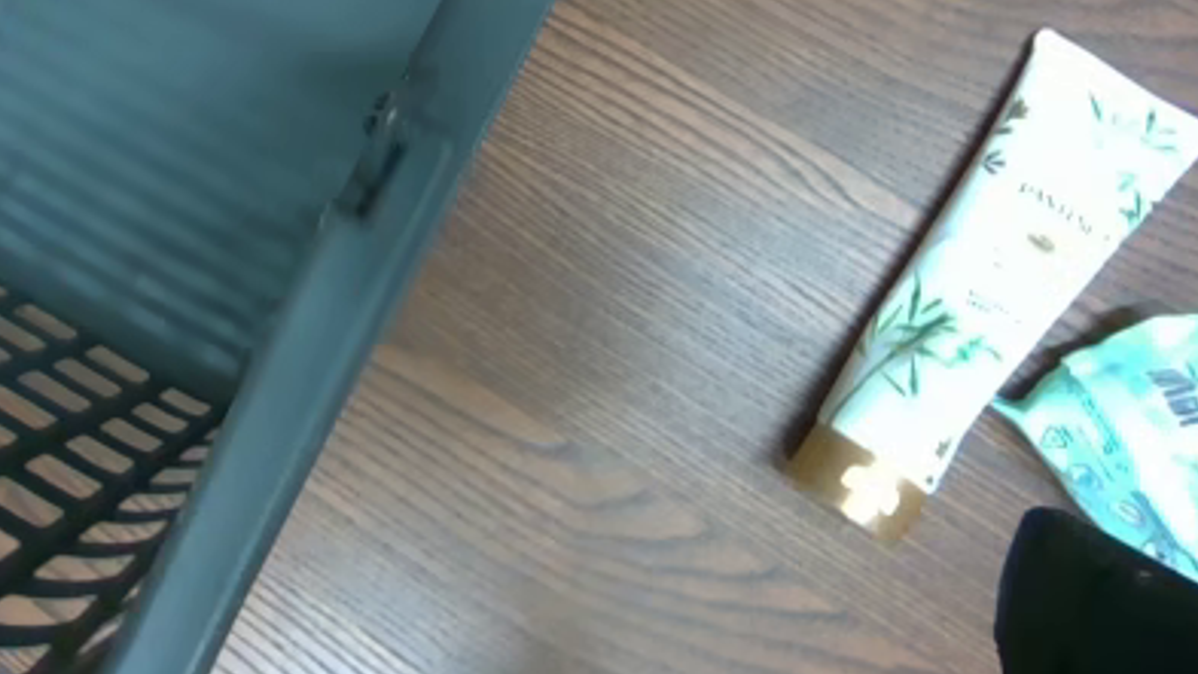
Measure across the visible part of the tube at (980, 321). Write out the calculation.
Physical size ≈ 21.2 cm
Edges: (858, 524), (1127, 81)
Size in the image = √((1127 − 858)² + (524 − 81)²) = 518 px
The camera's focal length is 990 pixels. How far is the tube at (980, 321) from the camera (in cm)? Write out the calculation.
Distance = focal length × physical size / size in the image = 990 × 21.2 / 518 = 40.5 cm
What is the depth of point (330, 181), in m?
0.44
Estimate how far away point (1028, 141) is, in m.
0.39
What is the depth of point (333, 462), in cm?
44.2
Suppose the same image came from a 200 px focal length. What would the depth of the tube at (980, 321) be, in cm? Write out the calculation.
Distance = focal length × physical size / size in the image = 200 × 21.2 / 518 = 8.2 cm
